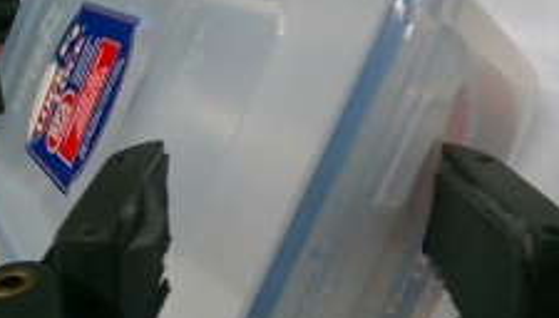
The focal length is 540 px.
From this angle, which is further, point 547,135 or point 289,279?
point 547,135

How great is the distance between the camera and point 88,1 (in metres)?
0.178

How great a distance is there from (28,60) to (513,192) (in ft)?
0.590

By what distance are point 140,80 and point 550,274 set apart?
0.354 ft

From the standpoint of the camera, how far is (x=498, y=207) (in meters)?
0.074

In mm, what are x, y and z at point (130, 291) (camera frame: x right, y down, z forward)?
(-21, 19, 74)

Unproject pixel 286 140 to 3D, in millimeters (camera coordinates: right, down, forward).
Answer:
(1, -4, 102)

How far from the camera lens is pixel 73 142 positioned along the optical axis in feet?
0.505

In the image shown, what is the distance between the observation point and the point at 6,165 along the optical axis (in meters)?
0.183

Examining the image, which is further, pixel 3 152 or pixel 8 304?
pixel 3 152

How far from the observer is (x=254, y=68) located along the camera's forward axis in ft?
0.373

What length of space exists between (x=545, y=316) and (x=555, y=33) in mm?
103

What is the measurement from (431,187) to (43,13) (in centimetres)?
17.1

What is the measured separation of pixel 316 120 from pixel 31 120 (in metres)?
0.122

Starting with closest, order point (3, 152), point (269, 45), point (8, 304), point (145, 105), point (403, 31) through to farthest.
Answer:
point (8, 304) < point (403, 31) < point (269, 45) < point (145, 105) < point (3, 152)

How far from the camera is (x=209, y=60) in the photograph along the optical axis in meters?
0.124

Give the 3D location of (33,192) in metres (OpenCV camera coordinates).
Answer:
(-0.076, 0.010, 0.162)

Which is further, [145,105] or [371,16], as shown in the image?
[145,105]

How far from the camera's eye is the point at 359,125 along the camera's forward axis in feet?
0.301

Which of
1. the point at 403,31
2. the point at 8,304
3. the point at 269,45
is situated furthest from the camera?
the point at 269,45

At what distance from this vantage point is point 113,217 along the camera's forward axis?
74mm

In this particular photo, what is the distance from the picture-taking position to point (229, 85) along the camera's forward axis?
117mm

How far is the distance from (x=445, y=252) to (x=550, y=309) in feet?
0.066
